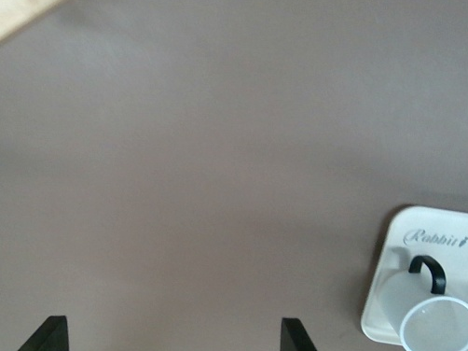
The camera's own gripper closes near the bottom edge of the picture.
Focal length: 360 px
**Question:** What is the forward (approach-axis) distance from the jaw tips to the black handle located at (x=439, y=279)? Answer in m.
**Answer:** 0.282m

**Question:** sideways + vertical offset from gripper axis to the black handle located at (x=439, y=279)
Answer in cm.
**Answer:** 31.5cm right / 6.3cm down

